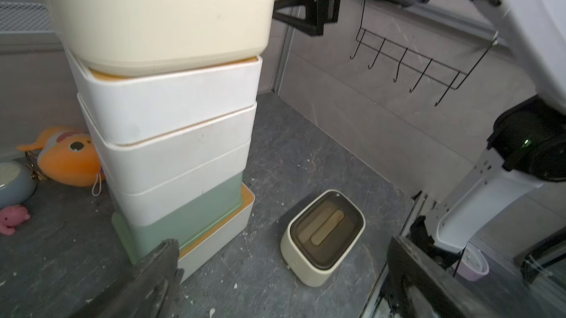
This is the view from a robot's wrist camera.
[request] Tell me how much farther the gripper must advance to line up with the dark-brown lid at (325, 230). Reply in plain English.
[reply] About 265 millimetres.
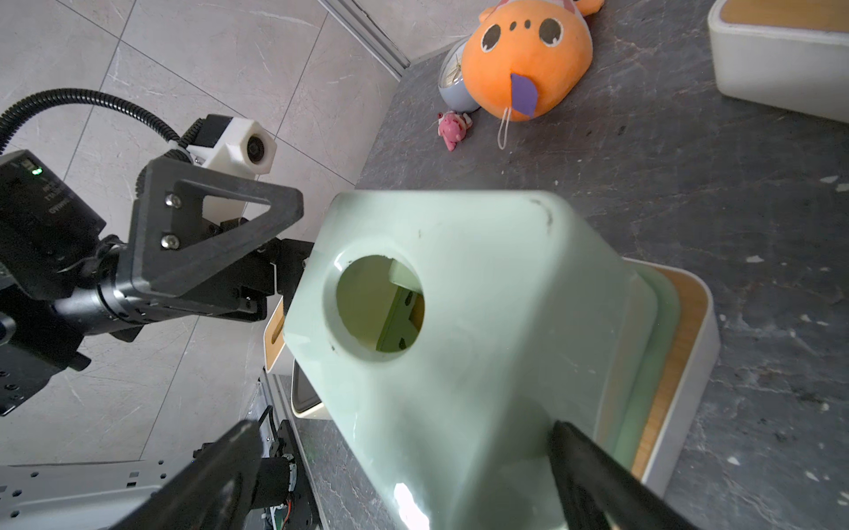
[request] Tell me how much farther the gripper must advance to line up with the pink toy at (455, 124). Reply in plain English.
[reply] About 393 millimetres.
